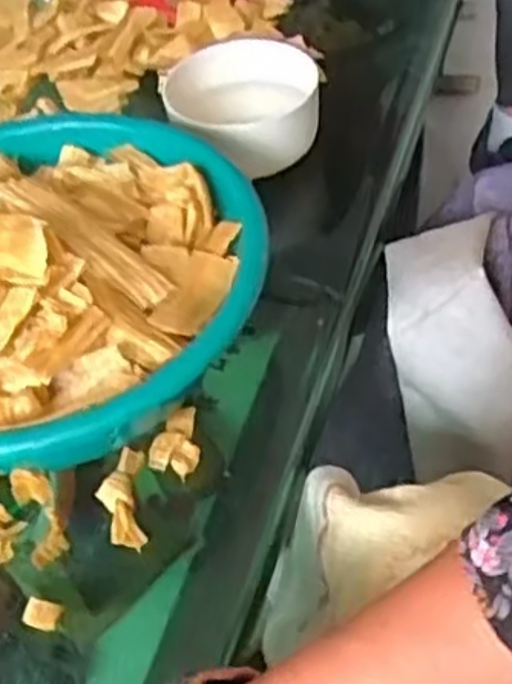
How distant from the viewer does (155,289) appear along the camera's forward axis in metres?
0.506

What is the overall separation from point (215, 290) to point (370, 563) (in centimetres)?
17.5

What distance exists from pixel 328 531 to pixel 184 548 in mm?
395

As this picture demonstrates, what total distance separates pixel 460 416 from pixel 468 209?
0.246m

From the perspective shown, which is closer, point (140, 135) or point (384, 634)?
point (384, 634)

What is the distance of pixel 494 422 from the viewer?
61.0cm

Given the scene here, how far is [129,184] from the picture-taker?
57.3 centimetres

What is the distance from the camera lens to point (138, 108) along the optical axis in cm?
83.1

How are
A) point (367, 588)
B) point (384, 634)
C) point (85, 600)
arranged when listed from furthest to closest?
point (85, 600) > point (367, 588) > point (384, 634)

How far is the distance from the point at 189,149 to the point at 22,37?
34.7 centimetres

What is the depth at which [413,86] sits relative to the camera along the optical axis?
93.1 centimetres

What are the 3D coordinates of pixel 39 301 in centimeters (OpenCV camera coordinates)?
(-11.1, -2.0, 47.6)

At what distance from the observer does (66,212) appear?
522 mm

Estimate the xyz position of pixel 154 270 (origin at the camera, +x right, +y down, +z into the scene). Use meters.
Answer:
(-0.056, -0.039, 0.516)

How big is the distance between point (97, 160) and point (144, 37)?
0.908 feet

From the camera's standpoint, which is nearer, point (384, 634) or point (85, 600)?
point (384, 634)

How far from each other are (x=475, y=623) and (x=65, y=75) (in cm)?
62.7

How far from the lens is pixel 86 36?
32.36 inches

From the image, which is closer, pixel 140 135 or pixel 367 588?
pixel 367 588

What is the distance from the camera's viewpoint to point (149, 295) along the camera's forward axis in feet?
1.654

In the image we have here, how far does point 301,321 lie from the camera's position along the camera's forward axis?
1060 millimetres

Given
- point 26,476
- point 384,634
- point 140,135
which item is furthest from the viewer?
point 140,135

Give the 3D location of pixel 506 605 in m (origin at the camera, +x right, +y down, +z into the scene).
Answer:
(0.085, 0.089, 0.307)
